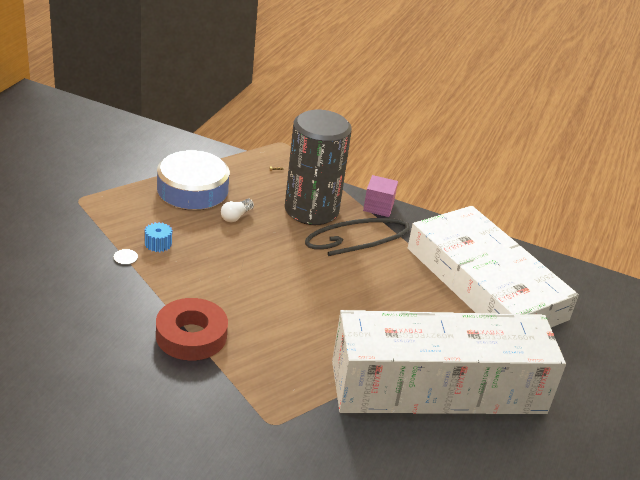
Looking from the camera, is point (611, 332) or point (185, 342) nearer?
point (185, 342)

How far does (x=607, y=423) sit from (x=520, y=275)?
0.605 feet

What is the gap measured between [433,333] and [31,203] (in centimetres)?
49.8

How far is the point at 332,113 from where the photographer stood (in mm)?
1049

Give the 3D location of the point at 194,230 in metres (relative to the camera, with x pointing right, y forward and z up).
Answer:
(-0.143, 1.046, 0.011)

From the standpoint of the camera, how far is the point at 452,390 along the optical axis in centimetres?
84.2

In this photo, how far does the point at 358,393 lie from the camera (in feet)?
2.73

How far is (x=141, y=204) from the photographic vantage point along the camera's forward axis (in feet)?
3.53

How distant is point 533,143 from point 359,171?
25.16 inches

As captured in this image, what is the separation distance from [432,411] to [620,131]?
2494 millimetres

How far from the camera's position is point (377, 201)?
3.616 feet

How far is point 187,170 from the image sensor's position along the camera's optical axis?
3.542 ft

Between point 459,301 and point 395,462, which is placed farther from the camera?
point 459,301

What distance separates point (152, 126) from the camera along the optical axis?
4.000 ft

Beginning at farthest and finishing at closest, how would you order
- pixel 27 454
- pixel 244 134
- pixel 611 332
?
pixel 244 134 → pixel 611 332 → pixel 27 454

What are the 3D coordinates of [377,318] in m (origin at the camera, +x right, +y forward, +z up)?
(0.054, 0.855, -0.073)

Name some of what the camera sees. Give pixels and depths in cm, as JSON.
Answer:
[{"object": "coin", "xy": [125, 257], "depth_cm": 99.0}]

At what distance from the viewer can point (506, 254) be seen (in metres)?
1.01
